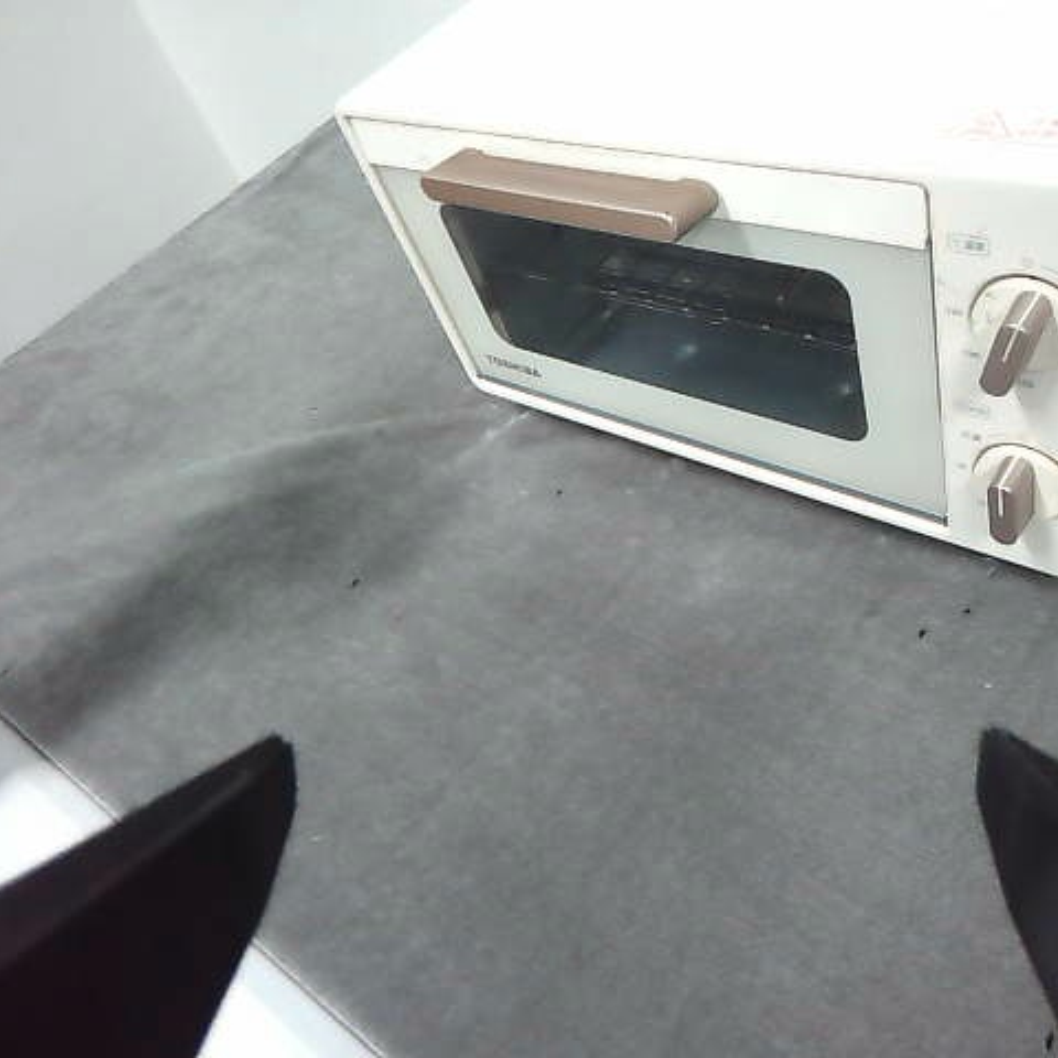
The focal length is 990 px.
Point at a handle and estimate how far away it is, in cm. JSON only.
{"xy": [640, 208], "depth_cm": 35.4}
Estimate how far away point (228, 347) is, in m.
0.74
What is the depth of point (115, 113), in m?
1.42
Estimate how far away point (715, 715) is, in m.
0.43
